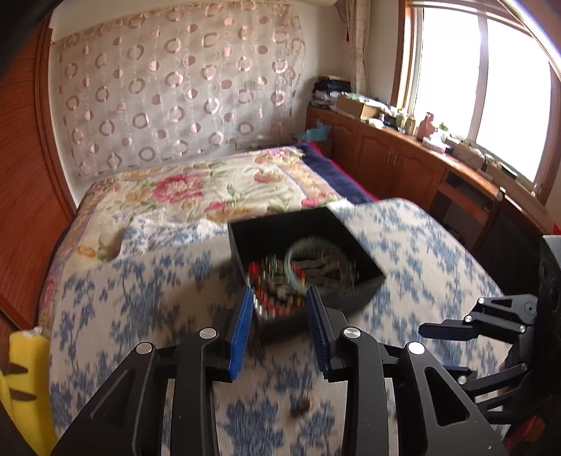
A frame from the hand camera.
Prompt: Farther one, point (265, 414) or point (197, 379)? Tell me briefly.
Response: Point (265, 414) lies farther out.

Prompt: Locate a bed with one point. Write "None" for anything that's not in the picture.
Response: (140, 280)

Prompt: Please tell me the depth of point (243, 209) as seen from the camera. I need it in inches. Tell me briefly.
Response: Maybe 32.5 inches.

